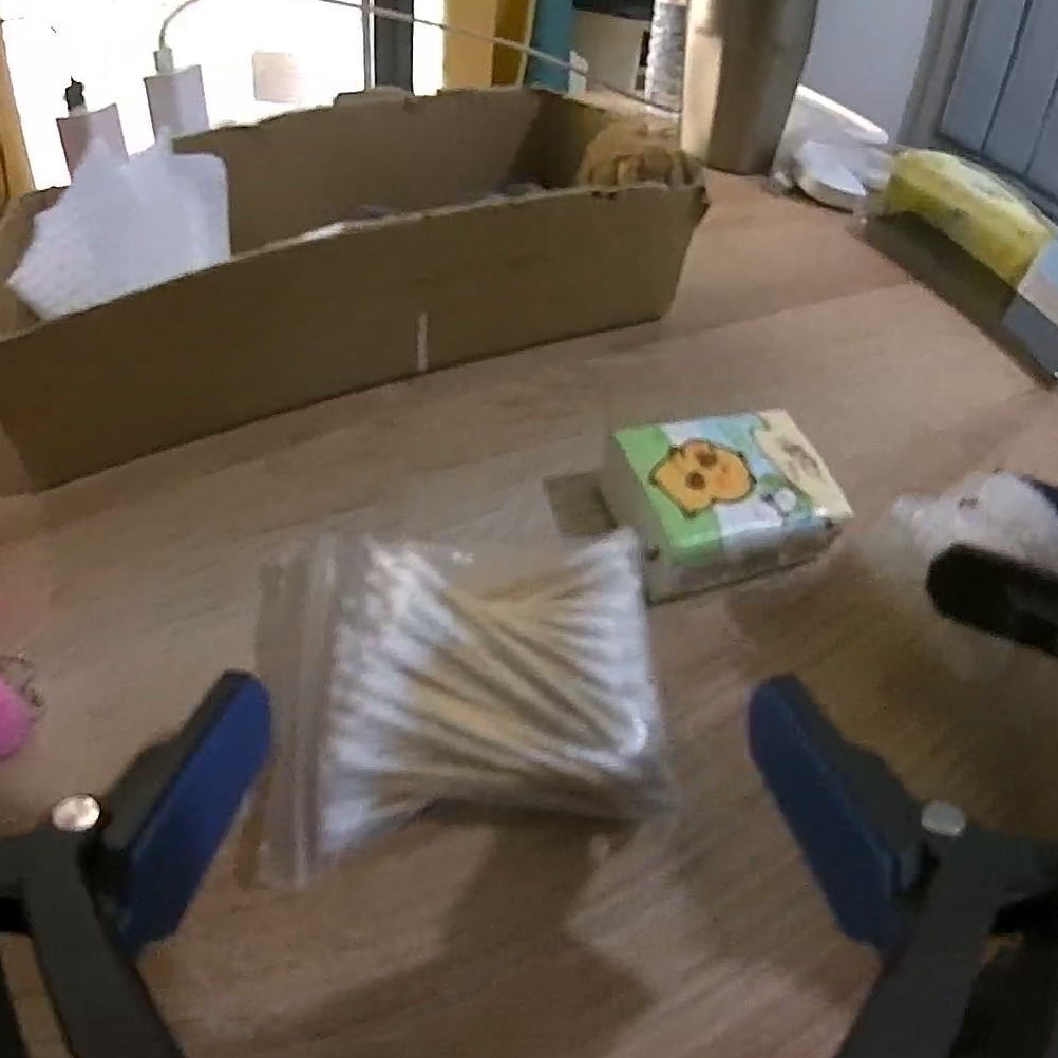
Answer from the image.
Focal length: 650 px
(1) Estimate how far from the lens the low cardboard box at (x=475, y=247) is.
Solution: It's roughly 7.5 inches from the lens.
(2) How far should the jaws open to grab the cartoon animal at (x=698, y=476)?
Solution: About 0.9 inches across.
